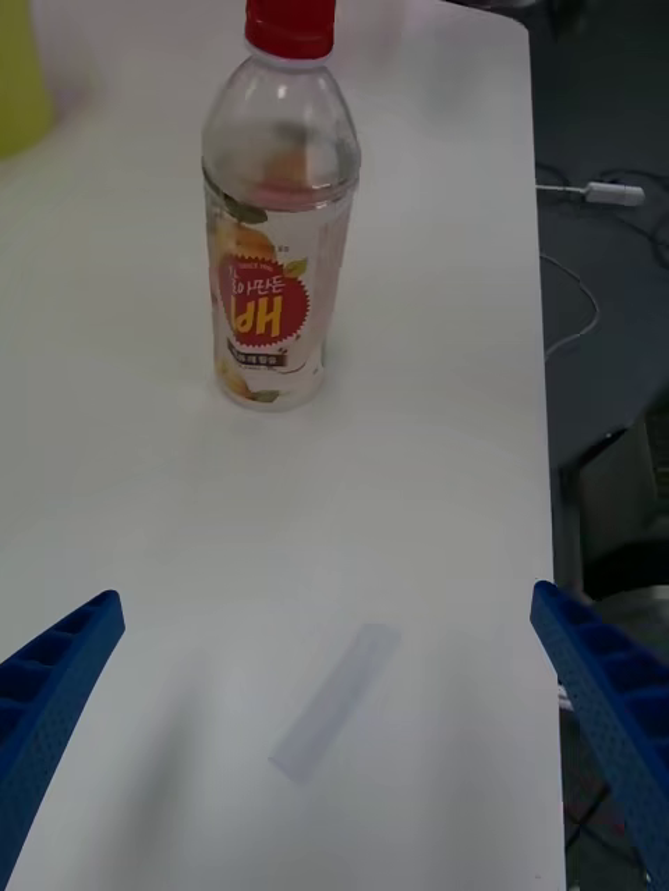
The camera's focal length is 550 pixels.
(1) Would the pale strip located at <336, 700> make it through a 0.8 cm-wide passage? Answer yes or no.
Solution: no
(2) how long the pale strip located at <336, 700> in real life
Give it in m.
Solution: It's 0.080 m long.
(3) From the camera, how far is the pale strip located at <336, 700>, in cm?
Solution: About 25.5 cm from the camera.
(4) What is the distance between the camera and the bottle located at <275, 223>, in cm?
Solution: The depth is 22.5 cm.
